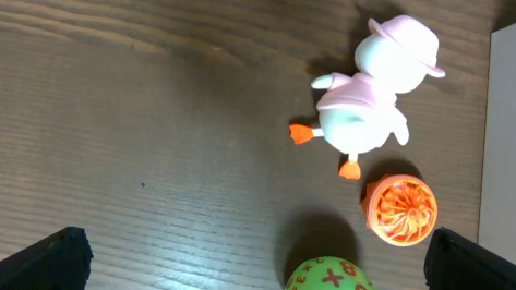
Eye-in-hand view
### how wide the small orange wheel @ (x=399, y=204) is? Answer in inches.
Around 2.1 in

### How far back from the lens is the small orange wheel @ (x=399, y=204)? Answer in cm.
Around 25.8 cm

